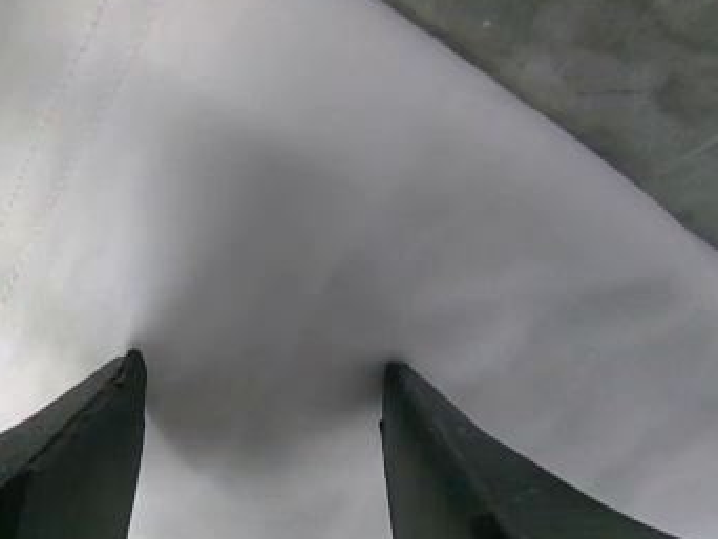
Tell me whether the spot at (530, 477) is closer to the camera than the spot at (53, 89). -> yes
Tell me whether the spot at (674, 470) is closer to the camera than the spot at (607, 55). -> no
Find the distance between the spot at (286, 265) and the camera. -> 5.5 inches
